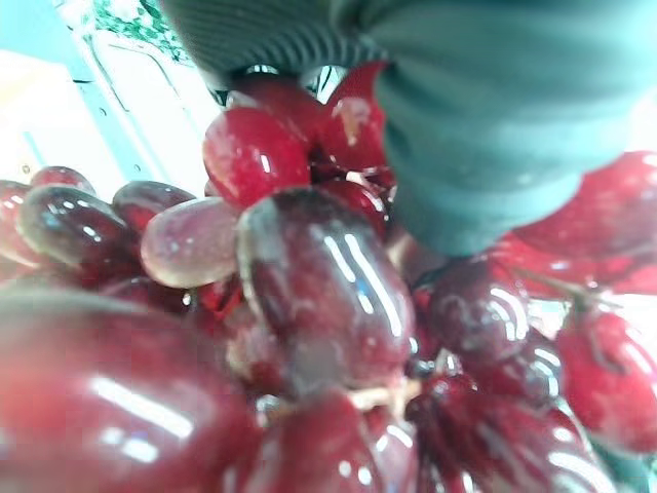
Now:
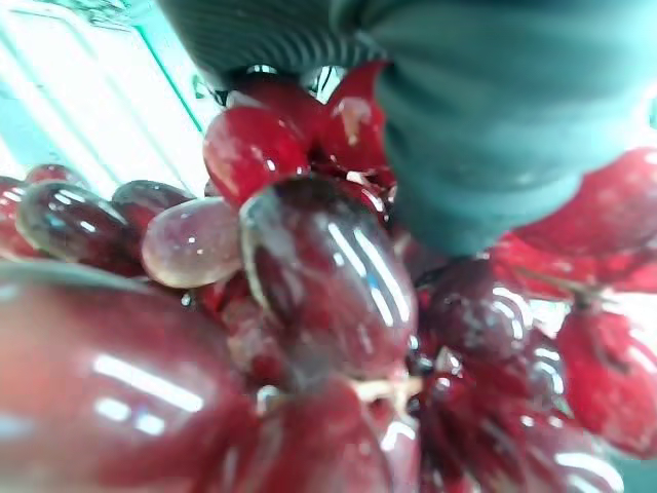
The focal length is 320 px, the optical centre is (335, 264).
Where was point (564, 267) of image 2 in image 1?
moved
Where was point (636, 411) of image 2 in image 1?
moved
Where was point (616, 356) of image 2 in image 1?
moved
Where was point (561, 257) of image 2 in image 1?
moved
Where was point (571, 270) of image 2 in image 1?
moved
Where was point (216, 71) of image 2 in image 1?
on the gripper
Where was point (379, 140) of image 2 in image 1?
on the gripper
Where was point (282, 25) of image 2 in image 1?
on the gripper
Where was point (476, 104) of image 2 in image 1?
on the gripper
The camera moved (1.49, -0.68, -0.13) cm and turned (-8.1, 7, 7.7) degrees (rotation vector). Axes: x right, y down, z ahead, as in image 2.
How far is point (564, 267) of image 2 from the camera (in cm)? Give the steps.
In image 1: it moved, so can't triangulate
Estimated depth ≈ 7.2 cm
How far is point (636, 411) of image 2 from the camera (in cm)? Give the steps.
In image 1: it moved, so can't triangulate
Estimated depth ≈ 6.7 cm
